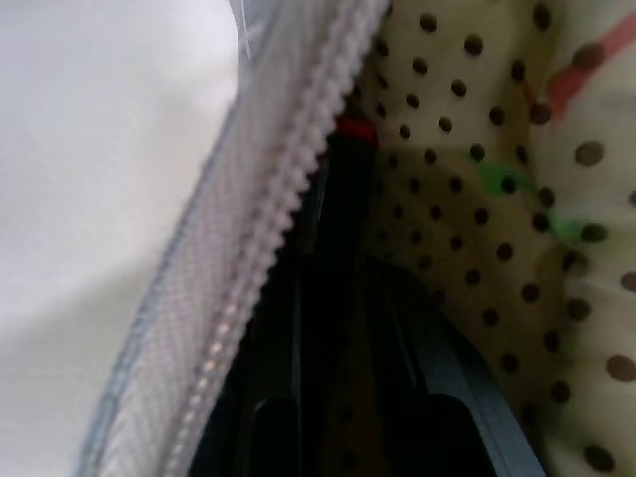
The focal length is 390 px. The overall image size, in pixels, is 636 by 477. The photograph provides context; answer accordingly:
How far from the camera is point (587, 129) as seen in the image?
0.063 metres

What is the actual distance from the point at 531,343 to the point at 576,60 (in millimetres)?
49

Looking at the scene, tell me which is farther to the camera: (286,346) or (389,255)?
(389,255)

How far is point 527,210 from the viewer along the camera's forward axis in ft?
0.244

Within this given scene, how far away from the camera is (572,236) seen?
0.067 metres

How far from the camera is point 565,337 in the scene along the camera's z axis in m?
0.067

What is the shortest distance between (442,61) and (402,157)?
23 mm

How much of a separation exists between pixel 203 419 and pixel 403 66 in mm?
80

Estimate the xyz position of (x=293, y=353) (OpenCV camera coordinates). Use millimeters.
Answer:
(-3, 19, 65)

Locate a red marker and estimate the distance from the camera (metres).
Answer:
(356, 130), 0.097 metres

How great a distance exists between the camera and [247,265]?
68 millimetres

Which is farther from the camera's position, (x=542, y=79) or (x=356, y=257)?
(x=356, y=257)

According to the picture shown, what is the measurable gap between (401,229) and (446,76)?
0.036 m

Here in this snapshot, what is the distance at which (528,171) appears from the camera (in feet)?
0.240

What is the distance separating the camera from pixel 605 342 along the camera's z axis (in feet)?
0.202

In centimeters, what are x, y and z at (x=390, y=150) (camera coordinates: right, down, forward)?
(1.9, -2.2, 9.6)

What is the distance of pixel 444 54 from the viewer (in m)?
0.079
